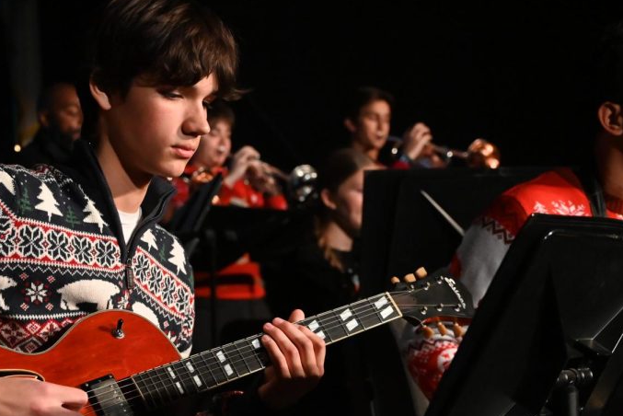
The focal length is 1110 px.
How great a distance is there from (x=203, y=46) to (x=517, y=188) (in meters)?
0.97

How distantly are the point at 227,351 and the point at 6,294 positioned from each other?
418 mm

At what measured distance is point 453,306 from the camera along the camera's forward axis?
2.24 m

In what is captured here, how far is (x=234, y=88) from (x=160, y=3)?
9.7 inches

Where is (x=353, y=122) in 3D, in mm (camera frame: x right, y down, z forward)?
(253, -508, 6693)

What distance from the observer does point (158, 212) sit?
2283 mm

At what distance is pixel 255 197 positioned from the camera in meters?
6.53

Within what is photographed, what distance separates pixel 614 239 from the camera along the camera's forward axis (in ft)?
5.67

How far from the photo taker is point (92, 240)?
2134 millimetres

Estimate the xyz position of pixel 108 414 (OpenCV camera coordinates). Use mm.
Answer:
(-369, 375, 2008)

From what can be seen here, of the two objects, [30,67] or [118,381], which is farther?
[30,67]

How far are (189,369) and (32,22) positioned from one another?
16.4ft

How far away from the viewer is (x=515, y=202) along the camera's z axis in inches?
108

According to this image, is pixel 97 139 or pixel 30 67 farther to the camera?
pixel 30 67

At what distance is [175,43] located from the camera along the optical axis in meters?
2.20

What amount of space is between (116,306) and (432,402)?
76 centimetres

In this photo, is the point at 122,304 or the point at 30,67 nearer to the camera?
the point at 122,304

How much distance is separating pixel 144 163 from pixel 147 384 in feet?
1.52

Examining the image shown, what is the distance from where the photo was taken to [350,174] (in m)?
5.17

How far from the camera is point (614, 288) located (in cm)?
180

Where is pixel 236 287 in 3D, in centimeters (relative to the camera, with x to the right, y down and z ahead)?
(-37, 40, 556)
